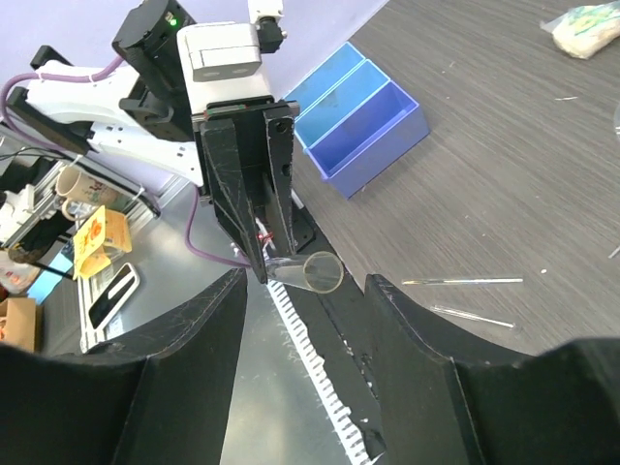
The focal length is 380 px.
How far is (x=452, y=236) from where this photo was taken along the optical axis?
503 mm

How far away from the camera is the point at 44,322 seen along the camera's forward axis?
262.0 cm

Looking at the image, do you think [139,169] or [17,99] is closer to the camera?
[17,99]

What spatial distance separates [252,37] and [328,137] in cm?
37.4

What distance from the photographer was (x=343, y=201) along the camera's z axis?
0.619 m

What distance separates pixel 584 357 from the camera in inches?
1.31

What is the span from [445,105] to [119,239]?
2.407 feet

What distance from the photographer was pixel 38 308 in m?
2.708

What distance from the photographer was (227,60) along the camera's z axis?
0.226m

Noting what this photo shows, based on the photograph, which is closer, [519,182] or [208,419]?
[208,419]

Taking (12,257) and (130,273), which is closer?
(130,273)

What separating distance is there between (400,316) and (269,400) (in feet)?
1.692

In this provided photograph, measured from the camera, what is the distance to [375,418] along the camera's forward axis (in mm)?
465

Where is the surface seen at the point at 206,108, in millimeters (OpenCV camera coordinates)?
(-73, -87, 264)

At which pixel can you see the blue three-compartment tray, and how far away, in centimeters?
[358, 121], 59.4 centimeters

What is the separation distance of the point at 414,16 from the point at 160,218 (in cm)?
67.1

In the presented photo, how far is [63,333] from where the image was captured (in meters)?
2.440

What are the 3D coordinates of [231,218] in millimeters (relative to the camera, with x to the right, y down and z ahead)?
(-63, -11, 296)
